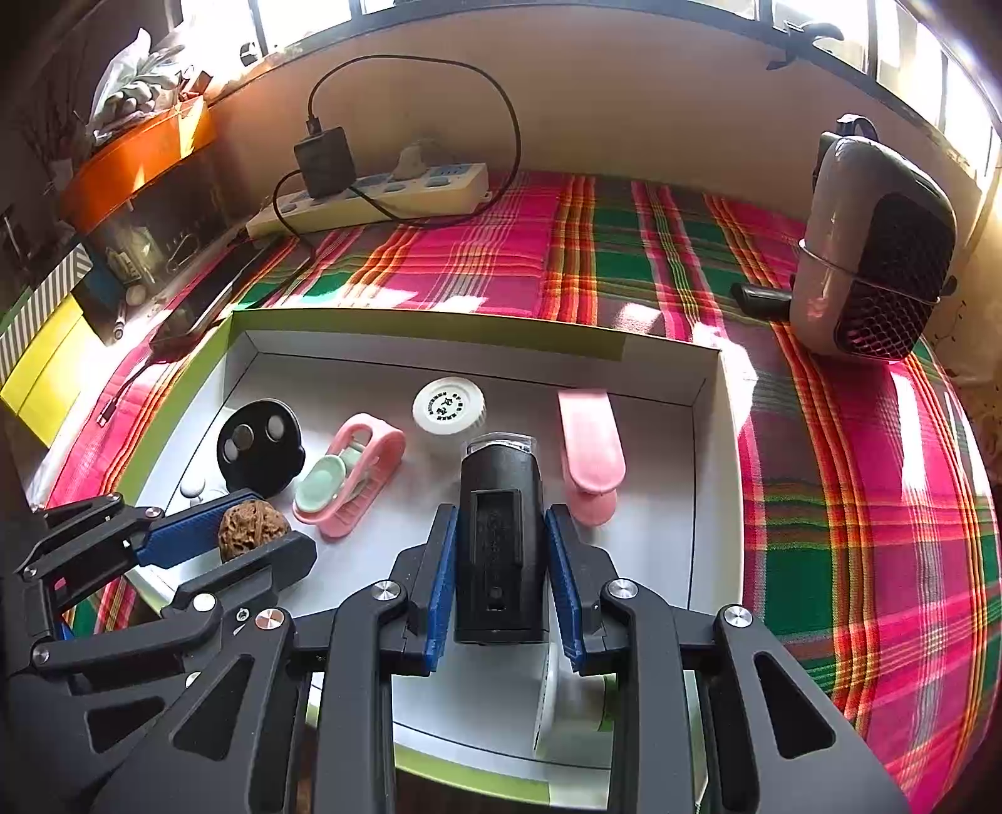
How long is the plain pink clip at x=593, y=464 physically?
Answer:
Around 5 centimeters long.
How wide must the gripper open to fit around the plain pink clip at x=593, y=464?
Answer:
My estimate is 2 centimeters.
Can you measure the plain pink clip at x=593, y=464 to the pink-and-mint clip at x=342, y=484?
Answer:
approx 8 centimeters
